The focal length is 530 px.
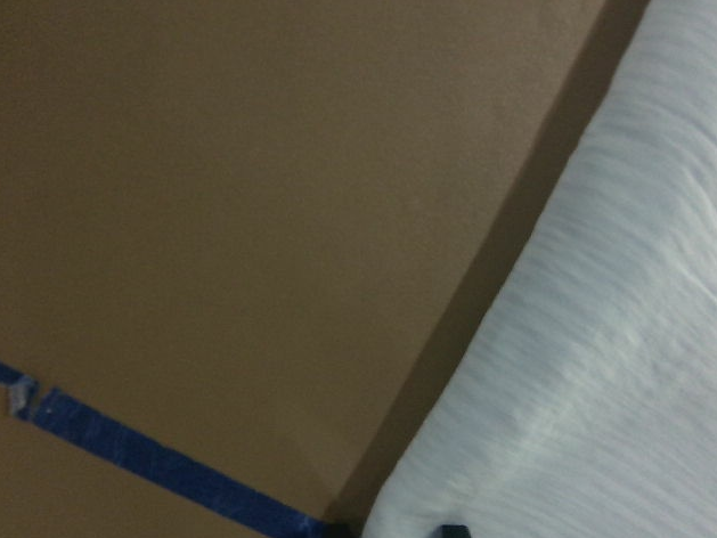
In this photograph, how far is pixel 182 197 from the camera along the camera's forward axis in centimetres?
13.2

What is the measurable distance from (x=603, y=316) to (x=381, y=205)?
0.240 feet

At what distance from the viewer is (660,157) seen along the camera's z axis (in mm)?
154

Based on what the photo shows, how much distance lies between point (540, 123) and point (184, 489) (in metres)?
0.142

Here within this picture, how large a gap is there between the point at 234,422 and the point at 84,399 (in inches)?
1.46

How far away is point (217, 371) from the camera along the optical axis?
13.8 cm

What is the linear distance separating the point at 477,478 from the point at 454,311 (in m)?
0.049

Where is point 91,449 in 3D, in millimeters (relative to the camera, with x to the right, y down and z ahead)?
(-68, 46, 134)

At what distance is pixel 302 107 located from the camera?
0.137 m

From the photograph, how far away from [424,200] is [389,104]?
2.7 cm

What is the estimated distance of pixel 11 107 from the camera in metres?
0.121

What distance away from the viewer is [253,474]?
5.65 inches

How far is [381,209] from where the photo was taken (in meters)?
0.144

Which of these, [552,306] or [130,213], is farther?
[552,306]

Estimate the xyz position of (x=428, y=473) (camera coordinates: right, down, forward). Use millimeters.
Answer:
(20, 59, 152)

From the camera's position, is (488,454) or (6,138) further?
(488,454)

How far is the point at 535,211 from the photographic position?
15.6 centimetres

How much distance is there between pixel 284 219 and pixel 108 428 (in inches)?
2.73

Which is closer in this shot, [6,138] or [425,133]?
[6,138]

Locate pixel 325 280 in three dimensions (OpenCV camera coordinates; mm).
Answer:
(-9, 3, 143)

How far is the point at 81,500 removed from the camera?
0.133 meters
